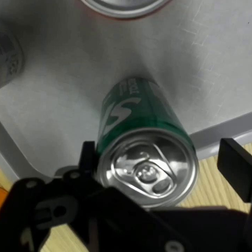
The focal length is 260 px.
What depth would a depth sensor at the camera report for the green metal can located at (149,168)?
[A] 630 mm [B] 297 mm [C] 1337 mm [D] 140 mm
[D]
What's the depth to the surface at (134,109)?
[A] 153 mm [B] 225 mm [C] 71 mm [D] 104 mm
[A]
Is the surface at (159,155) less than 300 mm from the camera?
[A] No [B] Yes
[B]
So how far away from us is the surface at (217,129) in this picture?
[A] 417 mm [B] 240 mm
[B]
